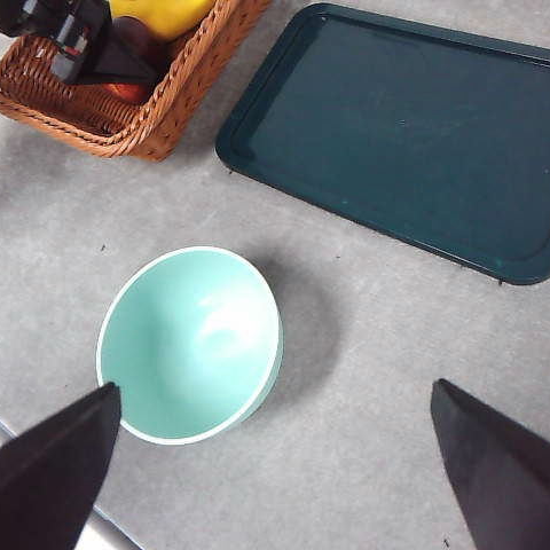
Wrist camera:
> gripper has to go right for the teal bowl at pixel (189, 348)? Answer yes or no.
no
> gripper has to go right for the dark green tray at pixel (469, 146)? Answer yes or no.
yes
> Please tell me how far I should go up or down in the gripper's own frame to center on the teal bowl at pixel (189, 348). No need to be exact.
It's 11 centimetres down.
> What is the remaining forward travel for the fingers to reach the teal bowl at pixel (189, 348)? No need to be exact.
The teal bowl at pixel (189, 348): 22 centimetres.
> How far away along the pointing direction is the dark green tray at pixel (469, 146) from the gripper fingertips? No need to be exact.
25 centimetres ahead.
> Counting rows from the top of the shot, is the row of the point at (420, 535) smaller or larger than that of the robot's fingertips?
The row number is larger for the point at (420, 535).
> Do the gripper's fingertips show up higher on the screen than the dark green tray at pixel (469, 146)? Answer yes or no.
No.
